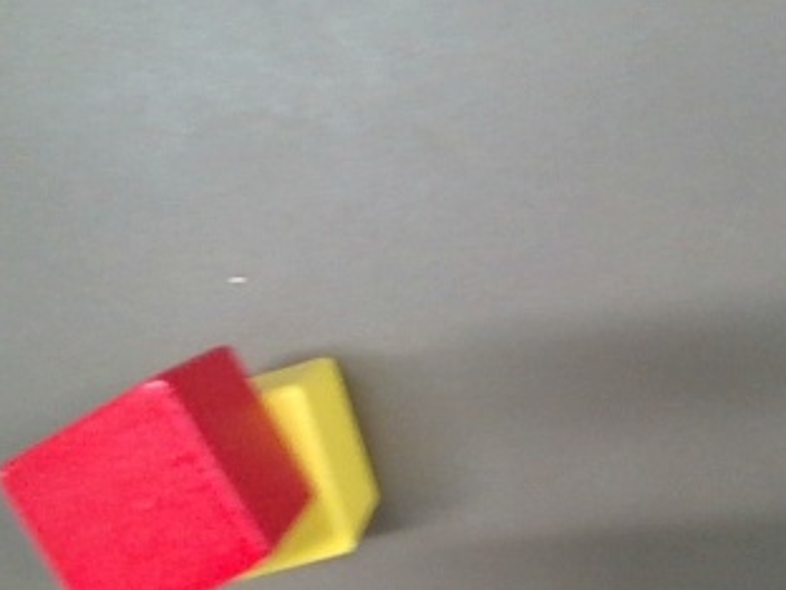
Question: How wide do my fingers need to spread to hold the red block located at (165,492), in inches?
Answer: 2.4 inches

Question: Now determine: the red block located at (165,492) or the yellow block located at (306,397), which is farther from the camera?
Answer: the yellow block

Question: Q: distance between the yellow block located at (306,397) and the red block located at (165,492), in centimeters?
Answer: 5.5 centimeters

